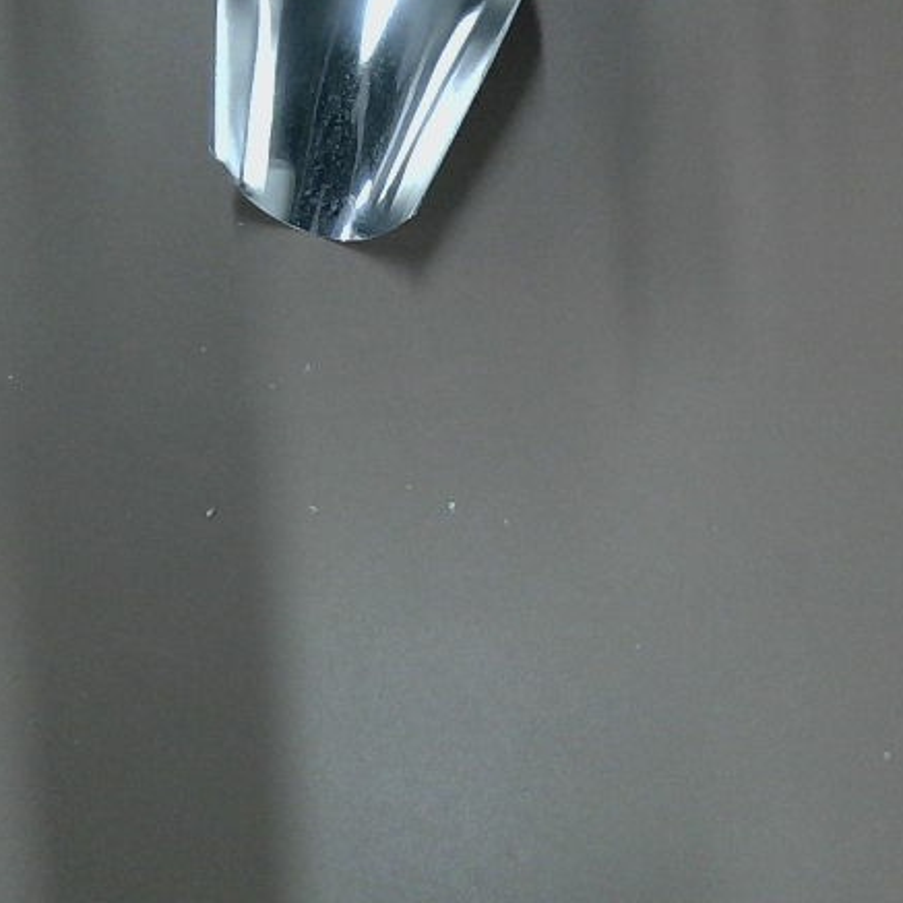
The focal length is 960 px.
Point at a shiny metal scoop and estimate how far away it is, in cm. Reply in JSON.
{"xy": [360, 19], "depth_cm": 30.0}
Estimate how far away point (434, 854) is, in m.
0.335
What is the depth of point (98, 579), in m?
0.330
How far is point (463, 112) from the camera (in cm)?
30.3
